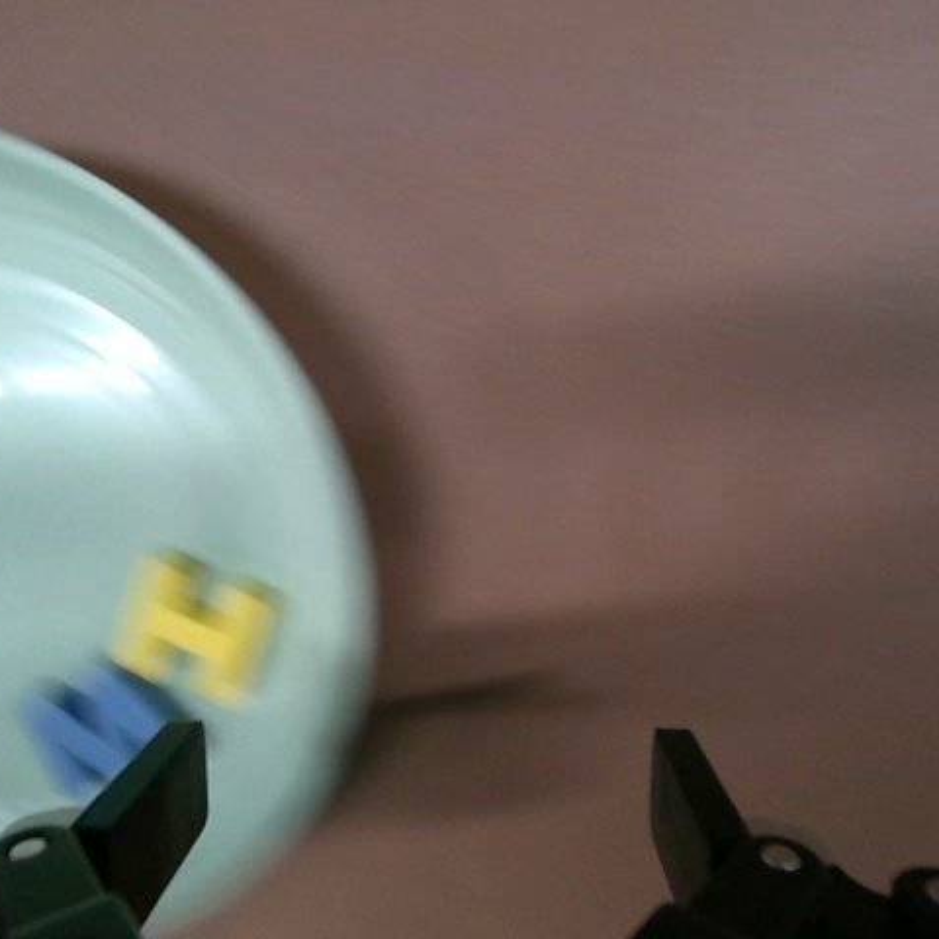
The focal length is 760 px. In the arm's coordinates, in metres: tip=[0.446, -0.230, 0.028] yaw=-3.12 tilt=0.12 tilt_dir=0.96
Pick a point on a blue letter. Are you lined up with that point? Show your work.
Blue letter: at (90, 720)
Going straight down, the gripper lands at: (447, 691)
Error right in the image ≈ -0.093 m
Error up in the image ≈ -0.006 m
Image right, in the arm's axes = (cos(yaw), sin(yaw)) = (cos(-3.12), sin(-3.12)) = (-1.000, -0.022)
Image up, in the arm's axes = (-sin(yaw), cos(yaw)) = (0.022, -1.000)
Move = error right · image right + error up · image up = -0.093 · (-1.000, -0.022) + (-0.006) · (0.022, -1.000) = (0.093, 0.008) m
Target = tip + move = (0.446, -0.230) + (0.093, 0.008) = (0.539, -0.222) m
Length of the move = √(0.093² + 0.008²) = 0.093 m
Lined up (within 0.02 m)? 0.093 ≥ 0.02, so no
